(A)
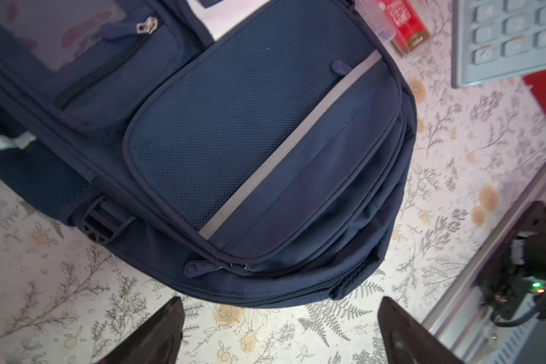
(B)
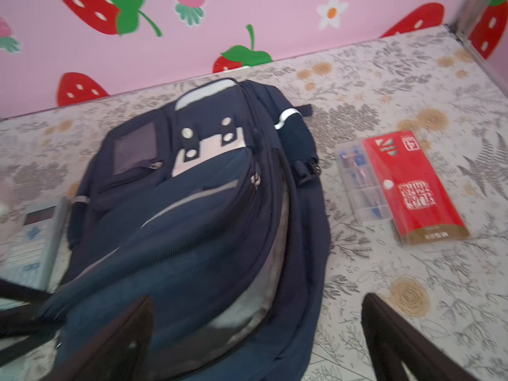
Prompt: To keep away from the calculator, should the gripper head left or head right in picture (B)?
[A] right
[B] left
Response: A

